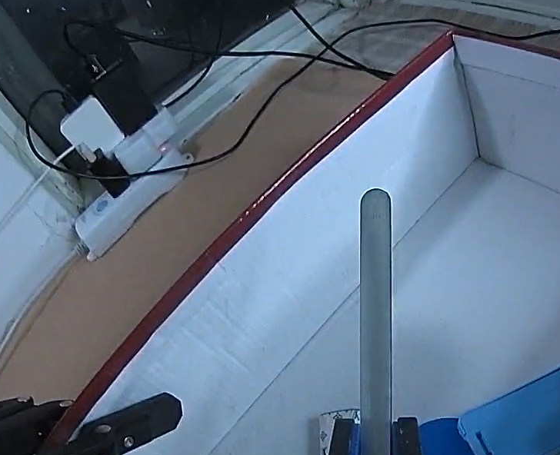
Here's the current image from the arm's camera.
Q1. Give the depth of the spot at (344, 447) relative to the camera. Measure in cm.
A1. The depth is 9.9 cm.

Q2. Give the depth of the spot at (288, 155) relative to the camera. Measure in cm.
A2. The depth is 39.8 cm.

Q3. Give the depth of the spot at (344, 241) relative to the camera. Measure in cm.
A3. The depth is 25.5 cm.

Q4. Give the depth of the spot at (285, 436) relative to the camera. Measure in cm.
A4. The depth is 23.6 cm.

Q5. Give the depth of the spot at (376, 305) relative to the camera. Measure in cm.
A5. The depth is 12.2 cm.

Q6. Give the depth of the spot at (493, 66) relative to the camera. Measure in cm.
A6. The depth is 23.5 cm.

